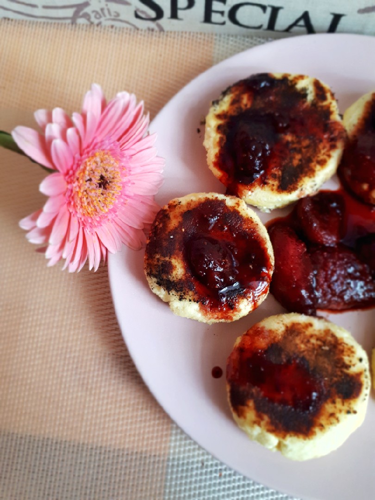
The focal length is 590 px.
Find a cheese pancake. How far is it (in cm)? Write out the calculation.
Position in the image: (274, 138)
Edges: (209, 168), (337, 109)
Apparent size = √((337 − 209)² + (168 − 109)²) = 141 px
True size ≈ 7.5 cm
Depth = focal length × true size / apparent size = 590 × 7.5 / 141 = 31.4 cm
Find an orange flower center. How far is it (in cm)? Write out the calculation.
Position in the image: (97, 184)
Edges: (87, 216), (107, 151)
Apparent size = √((107 − 87)² + (216 − 151)²) = 68 px
True size ≈ 3.1 cm
Depth = focal length × true size / apparent size = 590 × 3.1 / 68 = 26.9 cm
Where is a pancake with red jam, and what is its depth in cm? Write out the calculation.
Position in the image: (298, 385)
Edges: (242, 335), (351, 432)
Apparent size = √((351 − 242)² + (432 − 335)²) = 146 px
True size ≈ 7.1 cm
Depth = focal length × true size / apparent size = 590 × 7.1 / 146 = 28.7 cm
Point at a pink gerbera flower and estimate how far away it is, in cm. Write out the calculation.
Position in the image: (93, 179)
Edges: (79, 269), (99, 86)
Apparent size = √((99 − 79)² + (269 − 86)²) = 184 px
True size ≈ 8.3 cm
Depth = focal length × true size / apparent size = 590 × 8.3 / 184 = 26.6 cm
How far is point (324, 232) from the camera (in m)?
0.310
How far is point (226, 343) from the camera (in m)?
0.309
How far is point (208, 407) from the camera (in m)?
0.301
